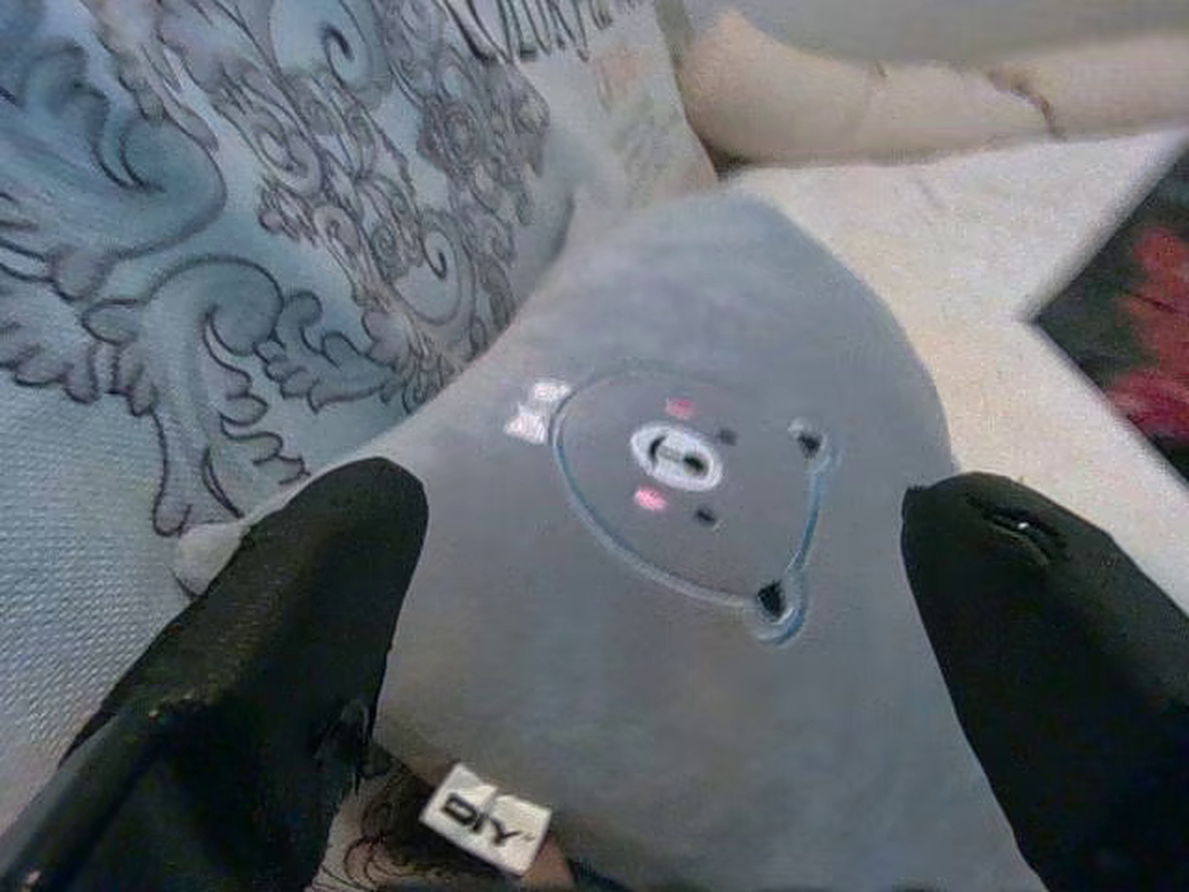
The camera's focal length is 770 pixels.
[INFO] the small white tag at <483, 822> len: 2.9 centimetres.
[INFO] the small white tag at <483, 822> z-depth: 18.1 centimetres.
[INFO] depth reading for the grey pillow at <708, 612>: 19.7 centimetres.
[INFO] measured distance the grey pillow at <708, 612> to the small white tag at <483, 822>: 7.4 centimetres.
